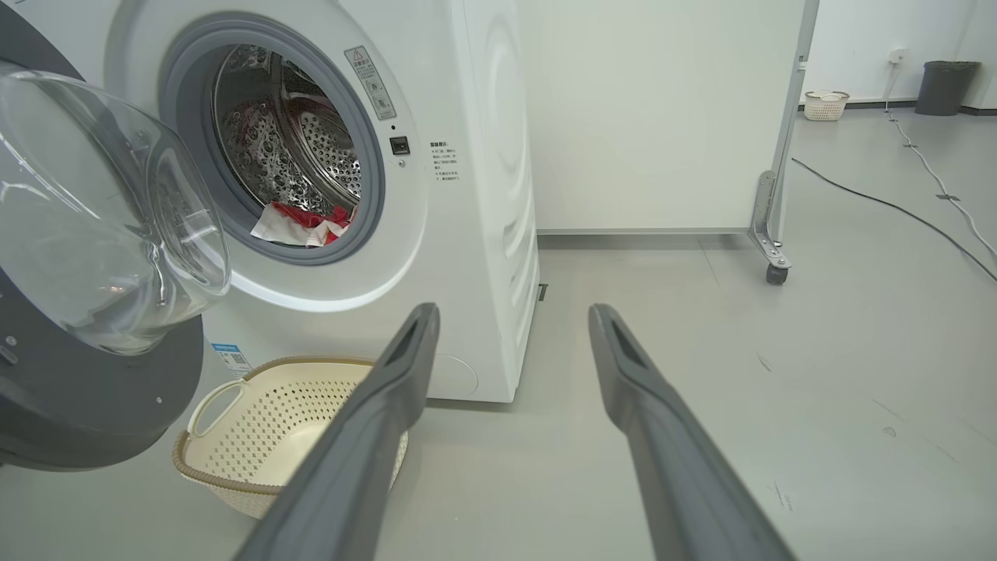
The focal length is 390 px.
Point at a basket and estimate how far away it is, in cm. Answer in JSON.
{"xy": [240, 456], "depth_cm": 58.8}
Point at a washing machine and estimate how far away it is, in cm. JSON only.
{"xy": [403, 121], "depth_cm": 44.7}
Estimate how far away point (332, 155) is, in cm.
75.7
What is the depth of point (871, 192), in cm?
135.2
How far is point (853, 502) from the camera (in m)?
0.499
